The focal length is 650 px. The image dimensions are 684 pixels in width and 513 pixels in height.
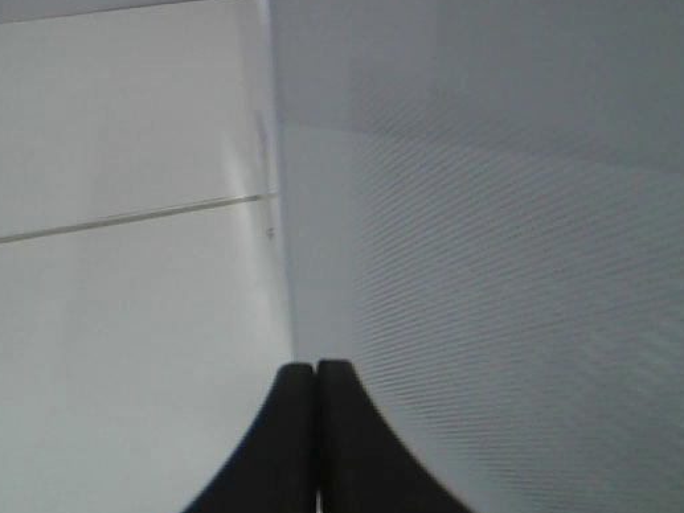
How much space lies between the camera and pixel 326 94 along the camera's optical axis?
22.2 centimetres

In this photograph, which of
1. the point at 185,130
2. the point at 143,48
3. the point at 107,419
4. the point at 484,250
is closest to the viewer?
the point at 484,250

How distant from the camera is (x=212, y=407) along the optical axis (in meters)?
0.350

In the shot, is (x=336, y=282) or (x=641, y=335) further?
(x=336, y=282)

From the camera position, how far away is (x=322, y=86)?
0.222 metres

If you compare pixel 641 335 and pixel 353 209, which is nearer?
pixel 641 335

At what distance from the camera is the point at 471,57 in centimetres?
17.3

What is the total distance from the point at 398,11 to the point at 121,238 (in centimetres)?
35.8

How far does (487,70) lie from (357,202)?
0.247ft

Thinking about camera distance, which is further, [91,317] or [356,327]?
[91,317]

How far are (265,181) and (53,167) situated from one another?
0.665 feet

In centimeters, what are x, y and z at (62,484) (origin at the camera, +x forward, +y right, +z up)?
(31.6, -13.6, -11.1)

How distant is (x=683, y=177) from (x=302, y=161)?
137 millimetres

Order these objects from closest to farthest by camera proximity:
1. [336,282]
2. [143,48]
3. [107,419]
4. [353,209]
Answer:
[353,209] → [336,282] → [107,419] → [143,48]

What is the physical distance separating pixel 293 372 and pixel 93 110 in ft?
2.123

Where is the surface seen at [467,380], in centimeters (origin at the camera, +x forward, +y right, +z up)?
(22.5, 4.3, -4.2)

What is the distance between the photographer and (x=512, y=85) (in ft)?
0.548

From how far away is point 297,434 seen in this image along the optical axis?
9.2cm

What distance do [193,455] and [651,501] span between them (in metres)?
0.214

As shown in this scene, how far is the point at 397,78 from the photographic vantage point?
0.195m

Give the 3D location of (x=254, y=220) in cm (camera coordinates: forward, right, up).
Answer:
(49.8, -6.7, 2.8)

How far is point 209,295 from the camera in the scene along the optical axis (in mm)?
427

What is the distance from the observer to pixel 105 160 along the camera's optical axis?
59.3 cm
